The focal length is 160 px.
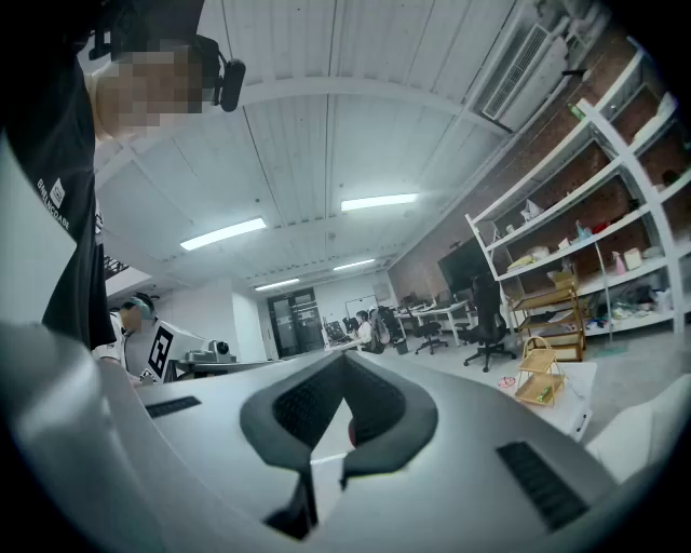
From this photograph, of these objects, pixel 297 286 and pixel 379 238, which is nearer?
pixel 379 238

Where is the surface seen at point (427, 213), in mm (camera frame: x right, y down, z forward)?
(1748, -1279, 3236)

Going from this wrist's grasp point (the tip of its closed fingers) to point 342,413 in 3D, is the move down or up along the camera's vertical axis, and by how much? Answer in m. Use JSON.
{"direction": "down", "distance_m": 1.693}

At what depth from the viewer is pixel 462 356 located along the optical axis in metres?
2.040

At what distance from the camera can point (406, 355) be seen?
306.7 cm

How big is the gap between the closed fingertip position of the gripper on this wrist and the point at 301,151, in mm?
1941

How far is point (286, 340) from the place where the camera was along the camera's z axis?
4633mm

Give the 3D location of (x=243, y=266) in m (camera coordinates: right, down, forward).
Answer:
(-2.348, -0.123, 3.311)

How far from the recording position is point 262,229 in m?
2.424

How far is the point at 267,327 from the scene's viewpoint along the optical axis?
4.600 m

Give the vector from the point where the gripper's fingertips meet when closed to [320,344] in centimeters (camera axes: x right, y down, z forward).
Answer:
(-83.8, 221.0, 468.0)

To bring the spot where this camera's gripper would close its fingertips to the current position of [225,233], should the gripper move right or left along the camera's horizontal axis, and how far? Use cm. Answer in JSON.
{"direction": "left", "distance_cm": 143.0}

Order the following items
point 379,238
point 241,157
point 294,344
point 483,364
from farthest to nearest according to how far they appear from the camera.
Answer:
1. point 294,344
2. point 379,238
3. point 483,364
4. point 241,157

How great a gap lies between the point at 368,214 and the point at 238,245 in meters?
2.445

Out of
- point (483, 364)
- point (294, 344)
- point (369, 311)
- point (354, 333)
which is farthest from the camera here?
point (294, 344)

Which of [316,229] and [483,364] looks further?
[316,229]

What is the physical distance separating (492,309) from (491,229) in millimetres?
1370

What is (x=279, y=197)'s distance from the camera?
1.938 metres

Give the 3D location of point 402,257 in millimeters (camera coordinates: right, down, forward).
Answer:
(1771, -454, 5061)

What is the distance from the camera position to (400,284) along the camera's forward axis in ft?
17.563

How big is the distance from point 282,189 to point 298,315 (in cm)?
398.1

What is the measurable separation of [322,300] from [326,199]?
11.309 ft

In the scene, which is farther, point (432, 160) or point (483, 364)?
point (432, 160)

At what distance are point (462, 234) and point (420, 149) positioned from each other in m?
1.805

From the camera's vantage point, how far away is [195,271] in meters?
2.825

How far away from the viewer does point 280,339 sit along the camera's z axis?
4.602 metres

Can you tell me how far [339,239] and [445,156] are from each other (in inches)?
98.78
